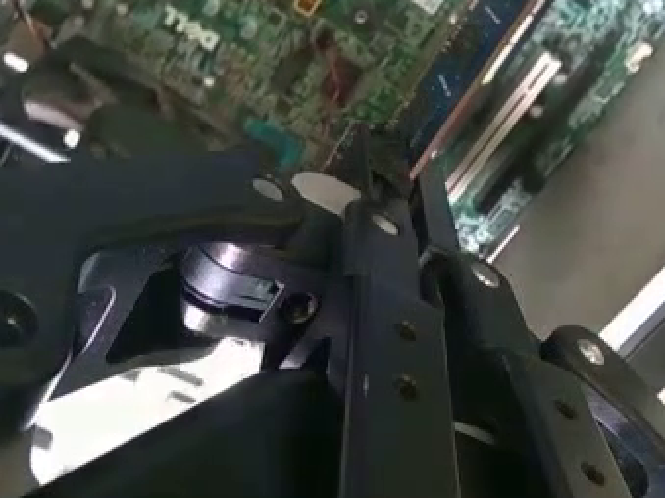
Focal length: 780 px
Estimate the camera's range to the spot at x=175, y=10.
34.5 cm.
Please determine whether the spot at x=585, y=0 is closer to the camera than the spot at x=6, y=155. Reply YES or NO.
NO.
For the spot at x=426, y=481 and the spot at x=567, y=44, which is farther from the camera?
The spot at x=567, y=44.
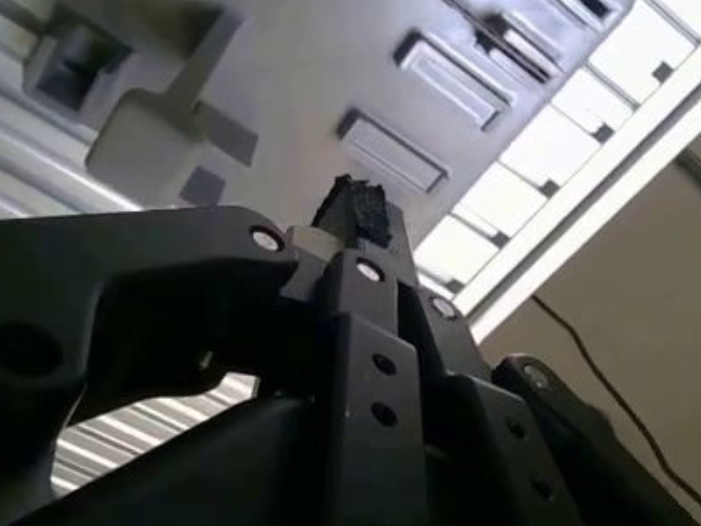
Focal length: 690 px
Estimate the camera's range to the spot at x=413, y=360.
9.7 cm.
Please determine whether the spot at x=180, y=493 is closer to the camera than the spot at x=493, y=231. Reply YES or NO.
YES.
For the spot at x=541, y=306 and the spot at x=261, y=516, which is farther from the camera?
The spot at x=541, y=306.
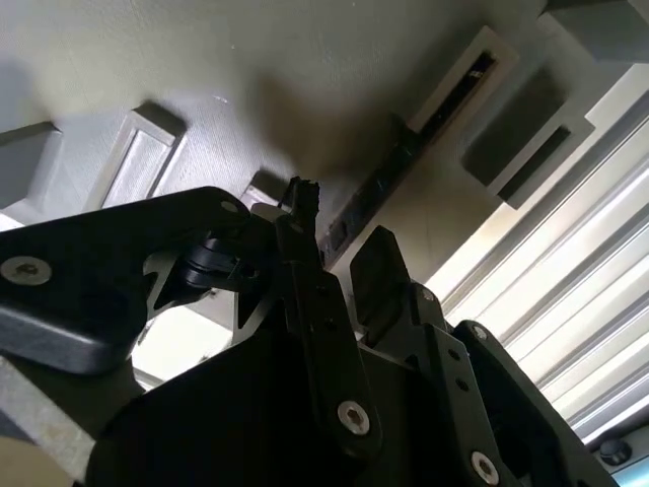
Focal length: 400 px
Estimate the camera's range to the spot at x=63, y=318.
6.1 cm.
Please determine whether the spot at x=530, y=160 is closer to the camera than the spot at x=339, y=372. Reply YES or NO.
NO.
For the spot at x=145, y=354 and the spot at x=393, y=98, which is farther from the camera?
The spot at x=145, y=354.
